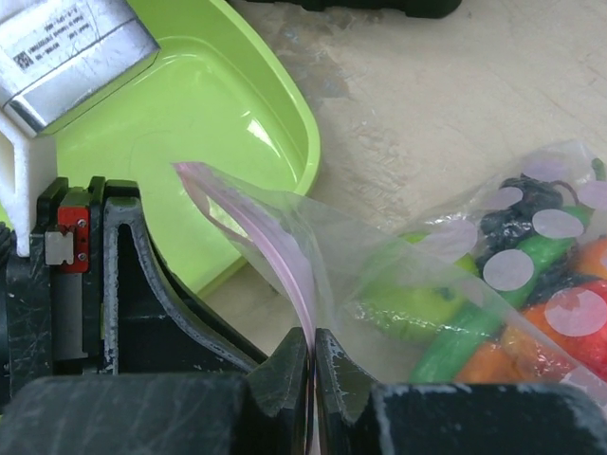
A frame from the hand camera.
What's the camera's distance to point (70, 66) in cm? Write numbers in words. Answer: eleven centimetres
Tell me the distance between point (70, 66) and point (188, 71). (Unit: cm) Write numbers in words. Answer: thirty-three centimetres
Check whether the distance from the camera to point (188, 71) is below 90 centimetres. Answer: yep
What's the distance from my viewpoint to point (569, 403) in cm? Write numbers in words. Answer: three centimetres
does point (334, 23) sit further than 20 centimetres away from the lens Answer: yep
